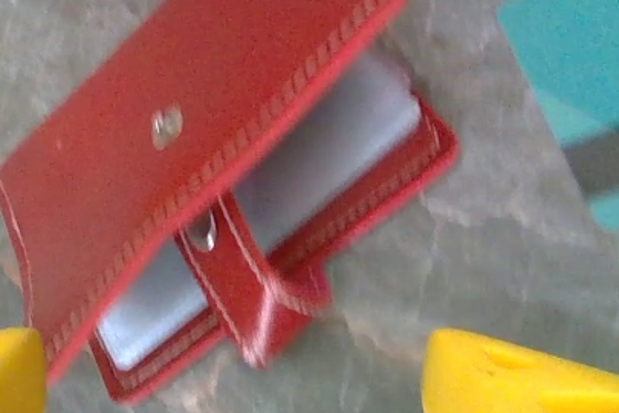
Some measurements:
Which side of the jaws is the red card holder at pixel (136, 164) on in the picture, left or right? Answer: left
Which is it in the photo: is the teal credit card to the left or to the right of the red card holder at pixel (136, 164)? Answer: right
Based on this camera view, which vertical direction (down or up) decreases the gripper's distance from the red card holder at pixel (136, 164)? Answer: up
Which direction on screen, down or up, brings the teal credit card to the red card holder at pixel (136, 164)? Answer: down
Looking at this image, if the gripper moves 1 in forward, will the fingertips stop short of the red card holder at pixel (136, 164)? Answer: yes
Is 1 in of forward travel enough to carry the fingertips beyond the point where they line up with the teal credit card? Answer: no
